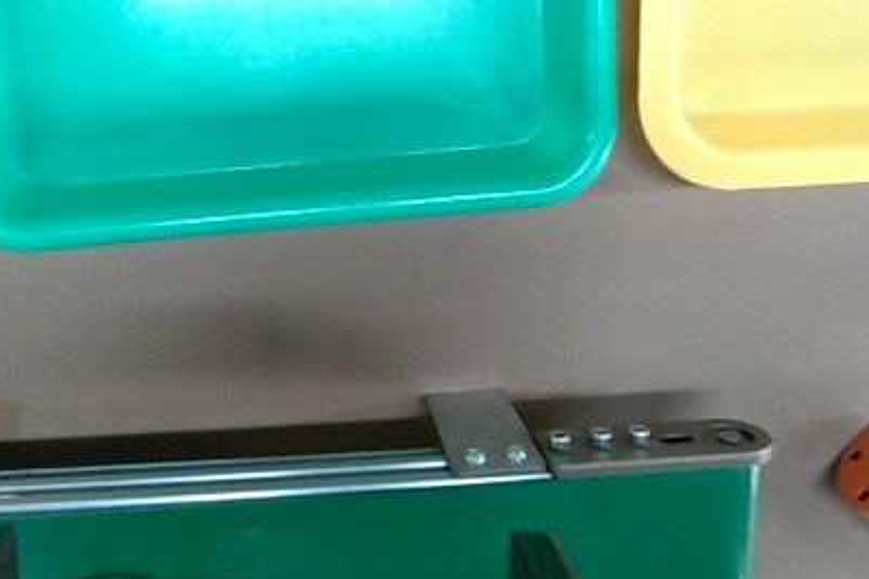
Which direction, right or left, would a robot push the green tray at column 391, row 46 to get it to the yellow tray at column 828, row 24?
a: left
b: right
b
Gripper should back off from the green tray at column 391, row 46. Down or up in the image?
a: down
b: up
a
Should the gripper go down or up in the frame to widen its gap from the yellow tray at column 828, row 24?
a: down
b: up
a
Does 30 centimetres of forward motion overshoot the green tray at column 391, row 46, in terms of where the gripper's fingertips end up?
a: Yes
b: No
a
